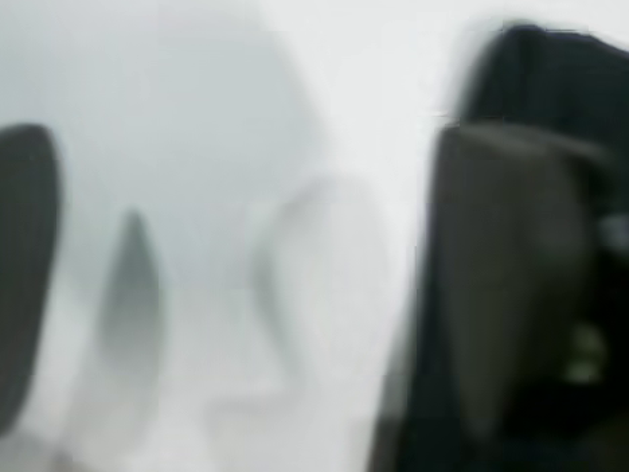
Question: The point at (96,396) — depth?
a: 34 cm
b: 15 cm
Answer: b: 15 cm

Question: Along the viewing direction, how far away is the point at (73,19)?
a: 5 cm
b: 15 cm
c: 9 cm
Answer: b: 15 cm

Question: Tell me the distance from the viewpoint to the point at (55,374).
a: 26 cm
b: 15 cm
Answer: b: 15 cm

